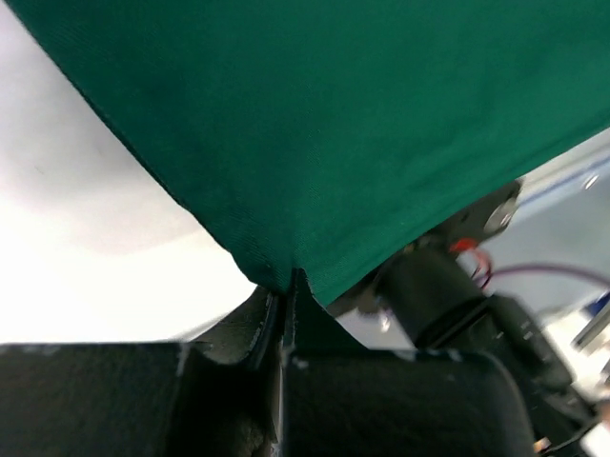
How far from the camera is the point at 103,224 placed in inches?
6.38

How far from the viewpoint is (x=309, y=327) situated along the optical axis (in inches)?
3.37

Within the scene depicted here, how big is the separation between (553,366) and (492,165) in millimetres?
110

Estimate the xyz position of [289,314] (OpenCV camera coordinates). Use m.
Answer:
(-0.004, 0.021, 0.096)

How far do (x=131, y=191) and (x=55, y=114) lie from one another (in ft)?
0.13

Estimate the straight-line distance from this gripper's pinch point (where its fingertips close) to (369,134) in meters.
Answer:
0.07

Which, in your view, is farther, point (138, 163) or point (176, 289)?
point (176, 289)

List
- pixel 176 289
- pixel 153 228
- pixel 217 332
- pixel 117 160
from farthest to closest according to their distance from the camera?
1. pixel 176 289
2. pixel 153 228
3. pixel 117 160
4. pixel 217 332

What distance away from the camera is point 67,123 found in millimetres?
127

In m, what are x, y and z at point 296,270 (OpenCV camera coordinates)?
(-0.002, 0.014, 0.138)

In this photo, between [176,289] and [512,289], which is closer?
[176,289]

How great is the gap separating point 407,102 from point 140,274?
155 mm

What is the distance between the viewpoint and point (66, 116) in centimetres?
12.5

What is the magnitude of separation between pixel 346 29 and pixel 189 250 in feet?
0.41

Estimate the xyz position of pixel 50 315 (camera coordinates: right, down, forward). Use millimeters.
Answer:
(-129, 42, 189)

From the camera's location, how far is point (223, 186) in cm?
14.9

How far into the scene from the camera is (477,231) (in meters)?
0.30

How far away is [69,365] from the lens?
32mm

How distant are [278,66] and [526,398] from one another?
0.593ft

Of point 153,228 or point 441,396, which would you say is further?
point 153,228

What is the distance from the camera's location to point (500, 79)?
0.18 meters

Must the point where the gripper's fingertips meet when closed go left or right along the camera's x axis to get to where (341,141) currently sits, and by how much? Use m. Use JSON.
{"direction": "right", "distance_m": 0.022}

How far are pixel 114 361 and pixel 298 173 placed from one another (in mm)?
132

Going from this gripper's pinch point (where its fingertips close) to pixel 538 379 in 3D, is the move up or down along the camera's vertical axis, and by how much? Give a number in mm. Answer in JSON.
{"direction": "down", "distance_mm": 51}

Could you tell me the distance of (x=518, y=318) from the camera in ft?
0.65

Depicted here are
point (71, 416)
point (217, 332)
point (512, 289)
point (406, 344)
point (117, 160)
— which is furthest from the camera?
point (512, 289)

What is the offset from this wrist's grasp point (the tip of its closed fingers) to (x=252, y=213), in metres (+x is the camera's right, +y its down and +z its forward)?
(-0.016, -0.025, 0.008)
